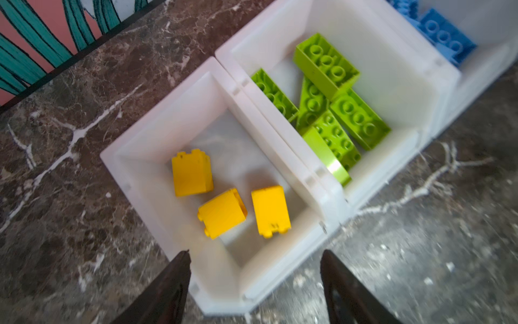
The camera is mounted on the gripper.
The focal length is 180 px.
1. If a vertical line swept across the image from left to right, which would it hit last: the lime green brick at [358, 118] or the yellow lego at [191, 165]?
the lime green brick
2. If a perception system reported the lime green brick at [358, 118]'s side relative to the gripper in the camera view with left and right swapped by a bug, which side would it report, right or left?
left
